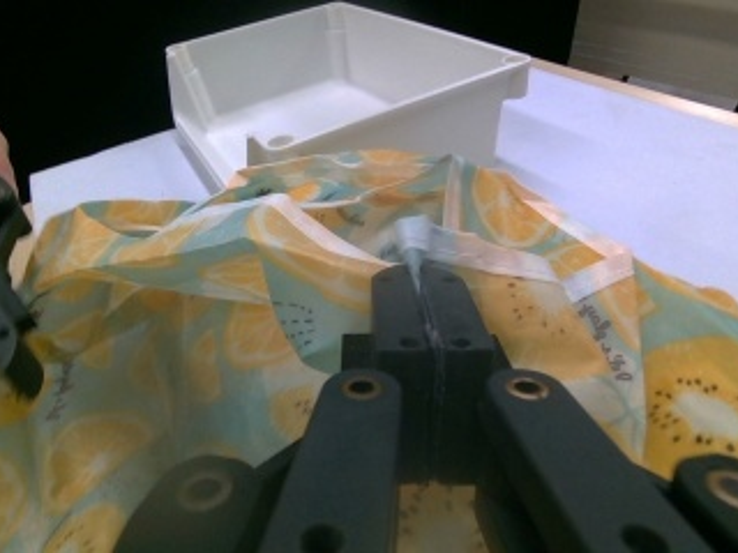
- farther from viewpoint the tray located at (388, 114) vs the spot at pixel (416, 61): spot at pixel (416, 61)
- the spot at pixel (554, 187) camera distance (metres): 0.359
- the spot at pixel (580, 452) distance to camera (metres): 0.058
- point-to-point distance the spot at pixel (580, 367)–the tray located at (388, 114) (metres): 0.227
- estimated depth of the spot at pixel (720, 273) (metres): 0.275
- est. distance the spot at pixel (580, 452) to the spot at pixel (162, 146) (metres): 0.538
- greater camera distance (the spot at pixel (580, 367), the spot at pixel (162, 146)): spot at pixel (162, 146)
